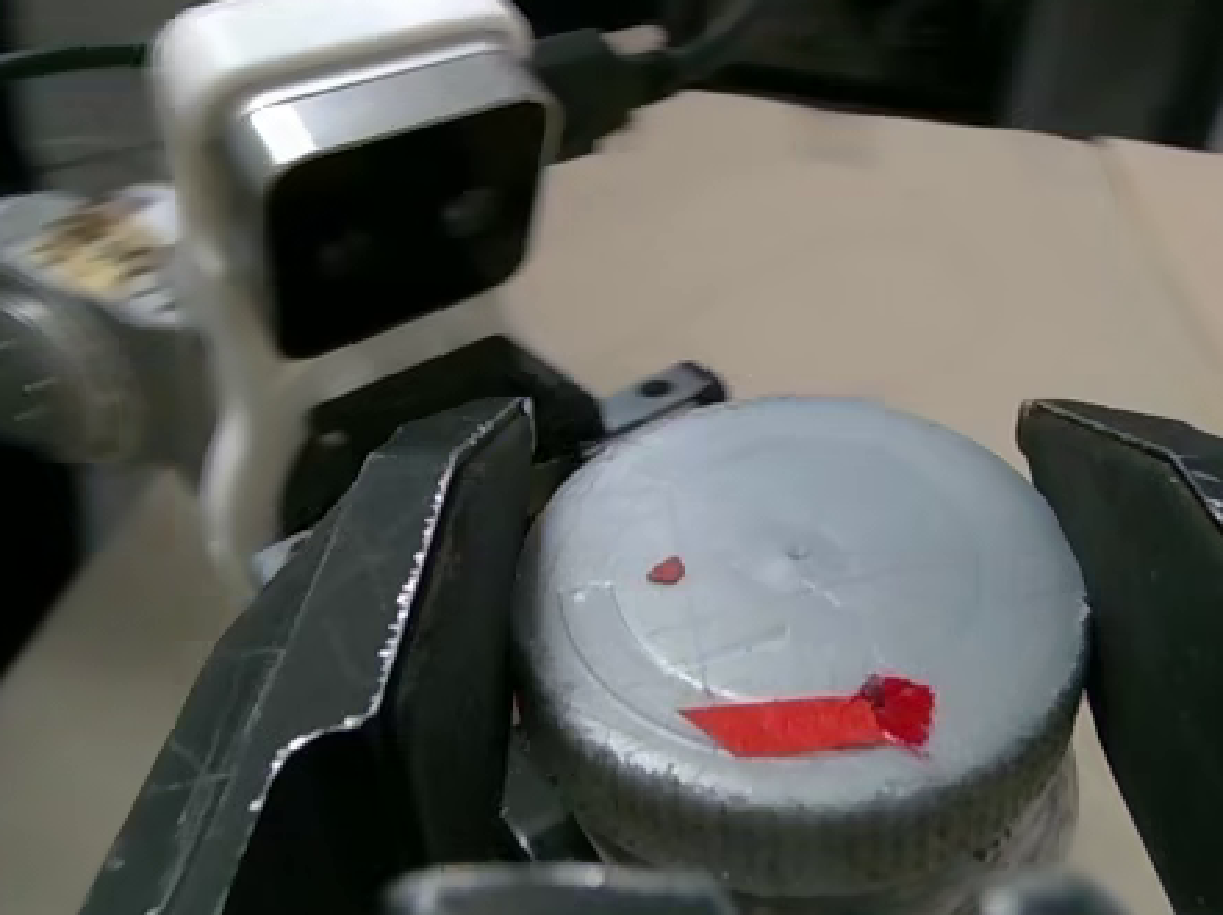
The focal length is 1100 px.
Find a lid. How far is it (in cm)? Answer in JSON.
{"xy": [852, 539], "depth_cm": 8.9}
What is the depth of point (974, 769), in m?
0.07
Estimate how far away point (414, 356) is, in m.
0.19
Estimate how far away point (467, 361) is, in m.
0.20
